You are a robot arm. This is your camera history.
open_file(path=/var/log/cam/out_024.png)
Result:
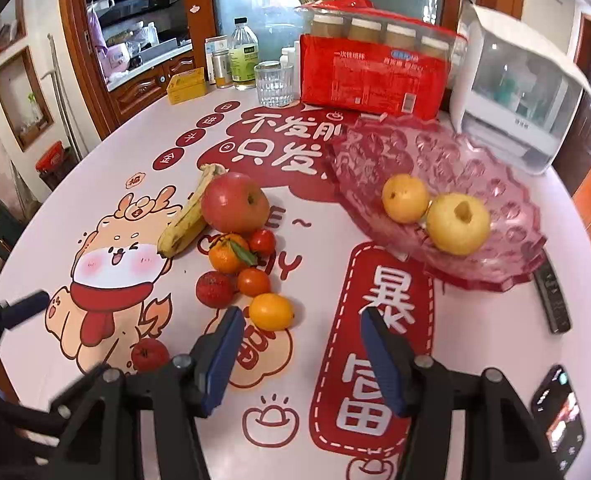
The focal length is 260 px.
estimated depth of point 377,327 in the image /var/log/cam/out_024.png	9.6 cm.
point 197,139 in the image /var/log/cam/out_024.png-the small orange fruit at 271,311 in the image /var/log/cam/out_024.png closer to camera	The small orange fruit at 271,311 in the image /var/log/cam/out_024.png.
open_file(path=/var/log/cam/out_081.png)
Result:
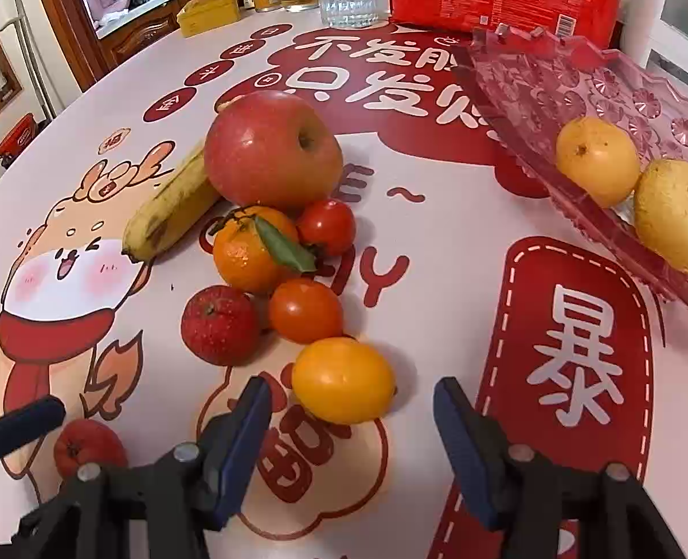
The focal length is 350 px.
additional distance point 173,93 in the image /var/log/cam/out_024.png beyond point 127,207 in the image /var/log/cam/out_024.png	21.1 cm.
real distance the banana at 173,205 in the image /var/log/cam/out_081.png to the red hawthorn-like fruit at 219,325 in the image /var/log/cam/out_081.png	8.1 cm.
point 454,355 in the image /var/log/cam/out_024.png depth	18.7 cm.
